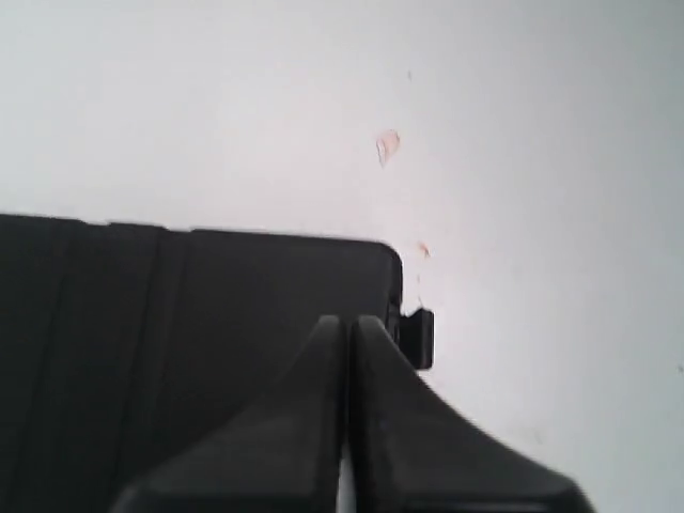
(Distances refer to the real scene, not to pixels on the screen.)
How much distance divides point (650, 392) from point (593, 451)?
0.046 meters

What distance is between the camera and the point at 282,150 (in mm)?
323

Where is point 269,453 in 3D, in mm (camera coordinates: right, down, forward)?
(-8, 26, 63)

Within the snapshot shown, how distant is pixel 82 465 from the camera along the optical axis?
0.208m

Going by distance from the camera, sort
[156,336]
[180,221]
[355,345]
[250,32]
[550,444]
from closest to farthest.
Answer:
[355,345] < [156,336] < [550,444] < [180,221] < [250,32]

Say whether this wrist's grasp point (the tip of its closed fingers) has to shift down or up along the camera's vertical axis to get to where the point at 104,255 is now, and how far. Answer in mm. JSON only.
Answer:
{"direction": "up", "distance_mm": 25}

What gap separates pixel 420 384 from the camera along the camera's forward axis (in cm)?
8.6

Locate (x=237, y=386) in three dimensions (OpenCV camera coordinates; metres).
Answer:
(-0.043, 0.063, 0.220)

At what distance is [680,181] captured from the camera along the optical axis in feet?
1.076

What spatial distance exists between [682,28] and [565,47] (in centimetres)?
8.7

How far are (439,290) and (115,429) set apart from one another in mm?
176

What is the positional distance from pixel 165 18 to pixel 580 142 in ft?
0.919

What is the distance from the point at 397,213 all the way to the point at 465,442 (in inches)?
9.83

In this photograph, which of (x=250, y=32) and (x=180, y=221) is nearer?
(x=180, y=221)

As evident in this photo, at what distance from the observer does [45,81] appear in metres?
0.331

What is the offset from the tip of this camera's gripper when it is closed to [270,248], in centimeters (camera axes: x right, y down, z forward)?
(-3.4, -2.8, 12.2)

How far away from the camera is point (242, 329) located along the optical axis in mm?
228

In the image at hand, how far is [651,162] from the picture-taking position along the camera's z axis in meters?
0.331

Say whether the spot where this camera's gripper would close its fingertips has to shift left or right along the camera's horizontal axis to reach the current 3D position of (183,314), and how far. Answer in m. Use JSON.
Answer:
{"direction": "left", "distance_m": 0.070}

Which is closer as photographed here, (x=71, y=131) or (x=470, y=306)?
(x=470, y=306)

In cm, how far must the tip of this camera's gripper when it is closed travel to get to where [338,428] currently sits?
4.2

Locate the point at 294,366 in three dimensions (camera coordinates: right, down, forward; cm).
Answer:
(-0.8, 2.3, 9.2)

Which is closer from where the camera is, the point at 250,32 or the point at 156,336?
the point at 156,336

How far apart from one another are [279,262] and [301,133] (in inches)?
4.56

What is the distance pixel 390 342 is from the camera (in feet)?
0.336

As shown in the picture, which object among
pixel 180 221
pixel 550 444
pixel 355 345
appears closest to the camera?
pixel 355 345

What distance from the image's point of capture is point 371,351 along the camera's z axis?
0.097 m
